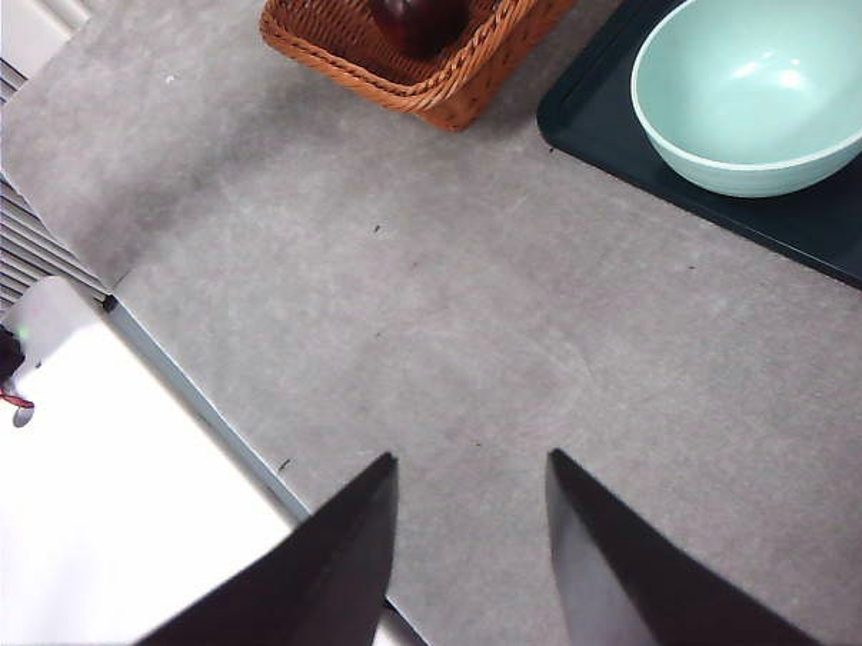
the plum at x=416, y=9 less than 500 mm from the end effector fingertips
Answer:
Yes
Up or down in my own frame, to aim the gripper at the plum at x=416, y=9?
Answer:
Up
